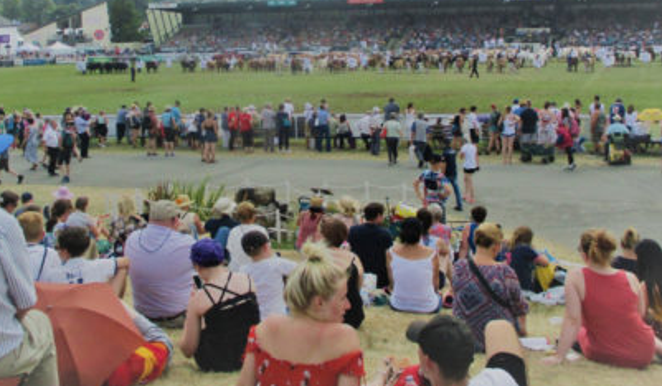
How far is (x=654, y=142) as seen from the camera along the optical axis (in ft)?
71.8

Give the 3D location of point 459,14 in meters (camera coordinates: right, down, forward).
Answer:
(10.82, -15.09, 68.81)

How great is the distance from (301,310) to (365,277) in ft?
15.7

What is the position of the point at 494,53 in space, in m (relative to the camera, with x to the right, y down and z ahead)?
(9.02, -7.72, 45.26)

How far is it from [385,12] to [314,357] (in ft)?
230

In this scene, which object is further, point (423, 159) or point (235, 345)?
point (423, 159)

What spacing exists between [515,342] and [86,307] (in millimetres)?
2685

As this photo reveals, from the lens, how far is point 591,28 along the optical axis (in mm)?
63357

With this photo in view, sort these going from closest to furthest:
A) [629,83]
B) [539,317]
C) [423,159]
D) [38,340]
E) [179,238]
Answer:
[38,340], [179,238], [539,317], [423,159], [629,83]

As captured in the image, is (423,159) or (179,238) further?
(423,159)

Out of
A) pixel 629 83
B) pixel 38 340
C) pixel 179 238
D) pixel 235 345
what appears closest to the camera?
pixel 38 340

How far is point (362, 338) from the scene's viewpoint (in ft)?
23.3

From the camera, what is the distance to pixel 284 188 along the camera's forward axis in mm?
17210

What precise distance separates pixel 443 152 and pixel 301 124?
350 inches

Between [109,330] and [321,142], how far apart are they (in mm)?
18824

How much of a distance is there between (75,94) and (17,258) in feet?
124

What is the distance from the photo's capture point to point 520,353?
13.4 ft

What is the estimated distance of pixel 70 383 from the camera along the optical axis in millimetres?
5034

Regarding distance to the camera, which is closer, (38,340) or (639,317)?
(38,340)

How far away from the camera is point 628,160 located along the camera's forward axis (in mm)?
19885

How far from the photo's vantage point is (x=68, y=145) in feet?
65.1

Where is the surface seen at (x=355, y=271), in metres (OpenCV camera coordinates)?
(0.21, 0.66, 6.93)

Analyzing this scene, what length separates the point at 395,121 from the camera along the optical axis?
2116 centimetres
